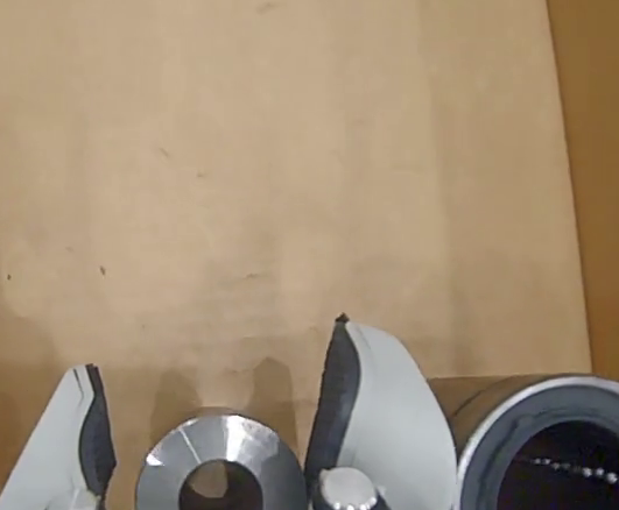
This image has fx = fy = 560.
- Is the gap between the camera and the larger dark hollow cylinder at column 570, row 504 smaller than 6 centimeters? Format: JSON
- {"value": false}
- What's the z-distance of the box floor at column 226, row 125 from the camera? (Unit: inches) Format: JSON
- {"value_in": 7.1}
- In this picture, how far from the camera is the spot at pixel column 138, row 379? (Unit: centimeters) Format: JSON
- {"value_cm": 16.0}
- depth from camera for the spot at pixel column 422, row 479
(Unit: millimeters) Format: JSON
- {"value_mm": 94}
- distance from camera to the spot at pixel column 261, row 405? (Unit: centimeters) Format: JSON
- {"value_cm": 16.5}
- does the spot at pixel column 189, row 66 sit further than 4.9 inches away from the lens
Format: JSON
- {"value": true}
